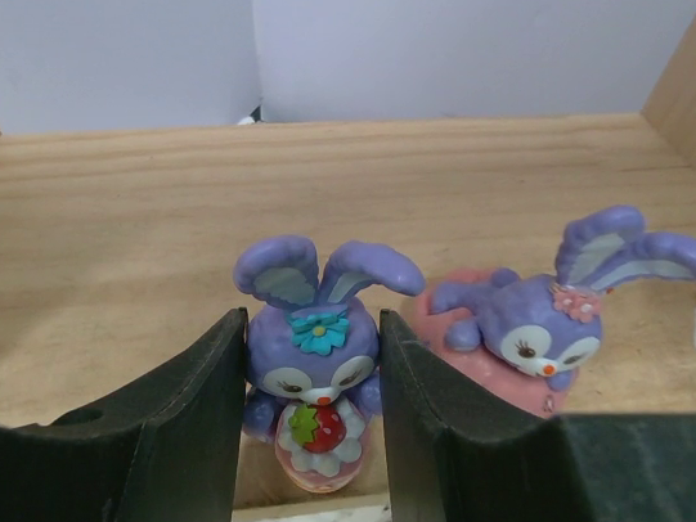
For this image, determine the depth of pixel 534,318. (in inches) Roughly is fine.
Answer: 6 inches
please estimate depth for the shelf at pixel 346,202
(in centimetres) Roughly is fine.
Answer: 24 centimetres
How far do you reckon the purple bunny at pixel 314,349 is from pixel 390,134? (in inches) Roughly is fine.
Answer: 8 inches
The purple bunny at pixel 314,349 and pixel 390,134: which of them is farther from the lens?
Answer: Pixel 390,134
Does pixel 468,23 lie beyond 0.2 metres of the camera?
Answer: Yes
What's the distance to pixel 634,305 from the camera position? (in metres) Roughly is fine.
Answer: 0.21 metres
